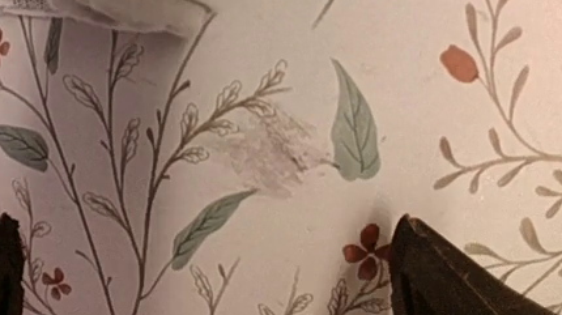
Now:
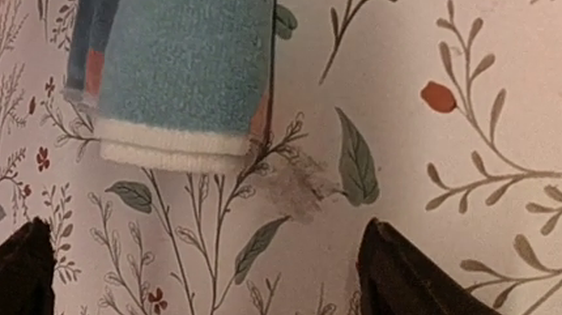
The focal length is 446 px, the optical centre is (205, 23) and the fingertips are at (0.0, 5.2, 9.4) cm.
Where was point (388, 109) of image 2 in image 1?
[400, 69]
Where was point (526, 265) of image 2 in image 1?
[527, 249]
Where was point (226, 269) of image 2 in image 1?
[160, 251]
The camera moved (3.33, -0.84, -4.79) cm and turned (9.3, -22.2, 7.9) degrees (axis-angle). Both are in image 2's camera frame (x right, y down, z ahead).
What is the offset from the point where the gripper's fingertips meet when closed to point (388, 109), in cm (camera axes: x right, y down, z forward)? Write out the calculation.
In image 1: (400, 69)
Lens distortion: large, but it has little effect on this depth
Without the rotation = (400, 69) rotated by (-9.3, 22.2, -7.9) degrees = (689, 120)
Parallax in x = 689 − 388 = 301 px
Pixels from centre = 689 − 205 = 484 px
Depth = (focal length × move right − pixels from centre × move ahead) / parallax = (446 × 3.33 − 484 × (-4.79)) / 301 = (1485.18 − (-2318.36)) / 301 = 3803.54 / 301 = 12.6 cm
Right of the camera ≈ 5.6 cm
Down from the camera ≈ 2.6 cm
Offset = (right, down, depth) − fingertips = (5.6, 2.6, 12.6) − (0.0, 5.2, 9.4) = (5.6, -2.6, 3.2) cm
Would the fingertips close on that exact spot? no
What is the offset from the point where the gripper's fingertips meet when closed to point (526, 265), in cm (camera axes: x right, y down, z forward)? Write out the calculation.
In image 1: (527, 249)
Lens distortion: too large to triangulate
Depth by eye ≈ 8.5 cm
Right of the camera ≈ 8.5 cm
Down from the camera ≈ 6.4 cm
Offset = (right, down, depth) − fingertips = (8.5, 6.4, 8.5) − (0.0, 5.2, 9.4) = (8.5, 1.2, -0.9) cm
Would the fingertips close on that exact spot? no
